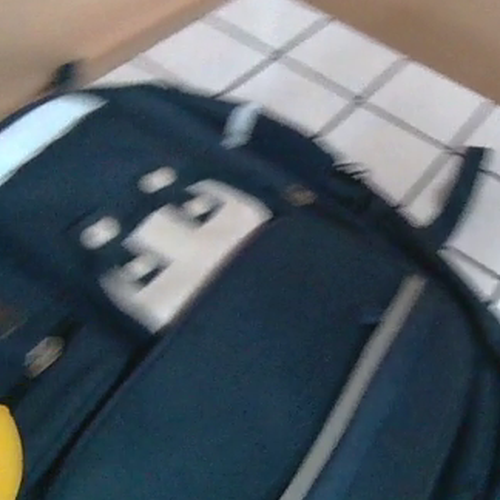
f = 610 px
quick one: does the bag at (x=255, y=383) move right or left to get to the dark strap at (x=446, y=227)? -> right
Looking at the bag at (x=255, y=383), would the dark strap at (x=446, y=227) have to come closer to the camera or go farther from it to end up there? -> closer
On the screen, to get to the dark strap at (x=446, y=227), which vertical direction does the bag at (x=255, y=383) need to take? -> up
